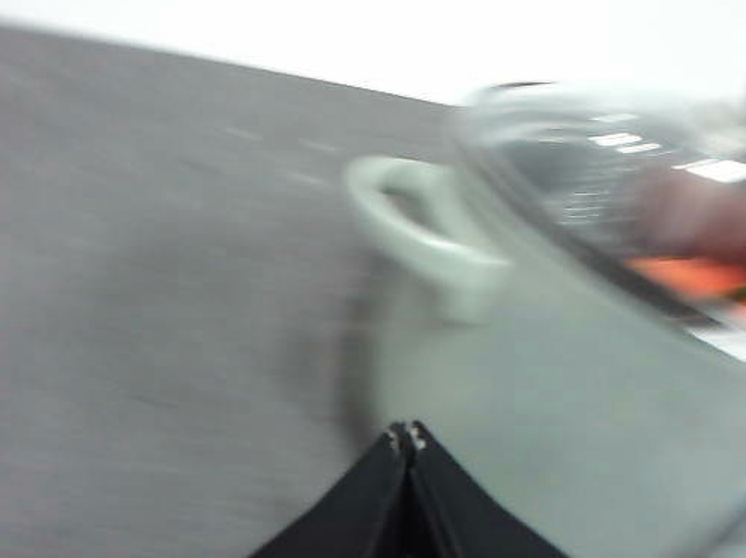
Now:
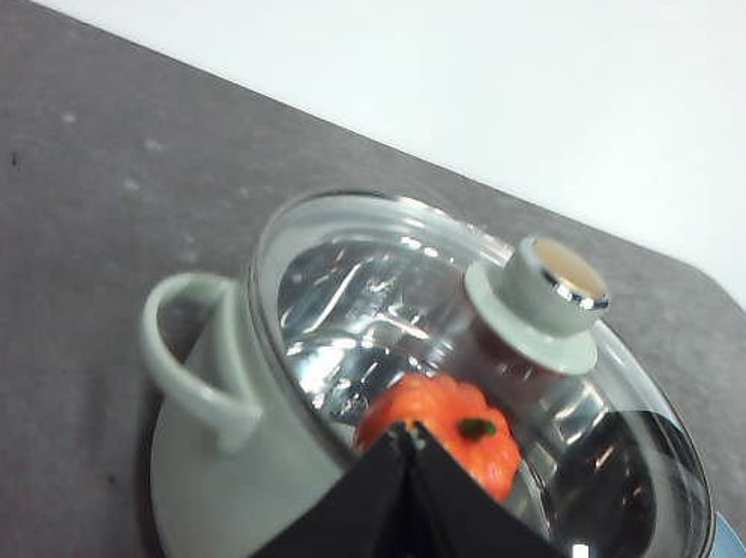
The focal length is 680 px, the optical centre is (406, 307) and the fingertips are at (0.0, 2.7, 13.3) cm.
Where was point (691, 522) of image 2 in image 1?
out of view
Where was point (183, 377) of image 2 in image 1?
[403, 227]
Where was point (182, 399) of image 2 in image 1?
[405, 255]
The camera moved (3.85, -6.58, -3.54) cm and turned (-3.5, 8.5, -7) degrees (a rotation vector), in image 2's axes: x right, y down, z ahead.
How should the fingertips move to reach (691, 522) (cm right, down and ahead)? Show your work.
Same point in image 1: out of view, so can't triangulate
Depth ~ 31.2 cm
Right of the camera = (x - centre x) * depth / focal length = (691 - 406) * 31.2 / 680 = 13.1 cm
Down from the camera = (y - centre y) * depth / focal length = (522 - 307) * 31.2 / 680 = 9.9 cm
From the fingertips = (right, down, depth) - fingertips = (13.1, 9.9, 31.2) - (0.0, 2.7, 13.3) = (13.1, 7.2, 17.9) cm
Between the fingers? no
